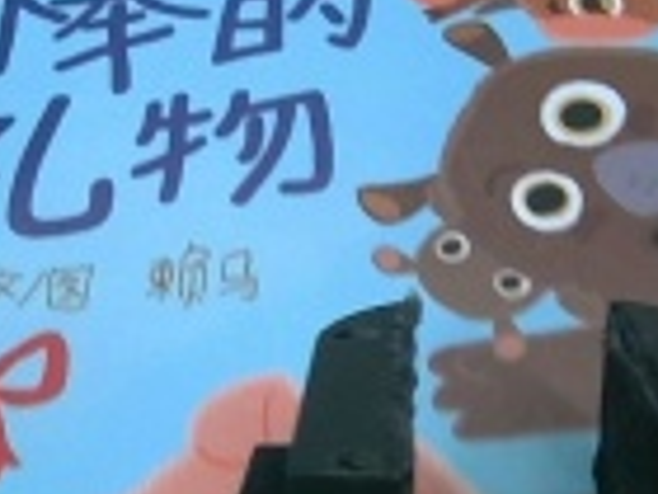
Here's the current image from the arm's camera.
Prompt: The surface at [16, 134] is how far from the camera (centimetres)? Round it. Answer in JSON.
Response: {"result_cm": 16}

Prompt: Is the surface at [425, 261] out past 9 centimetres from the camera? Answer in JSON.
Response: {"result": true}

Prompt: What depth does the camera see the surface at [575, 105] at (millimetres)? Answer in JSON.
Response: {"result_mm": 142}

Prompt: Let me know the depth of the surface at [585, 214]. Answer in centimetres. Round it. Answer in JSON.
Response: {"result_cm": 13}

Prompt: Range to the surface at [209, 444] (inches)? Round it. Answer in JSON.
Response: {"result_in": 5}

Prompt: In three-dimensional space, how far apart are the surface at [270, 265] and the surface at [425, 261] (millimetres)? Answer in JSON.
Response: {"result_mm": 20}

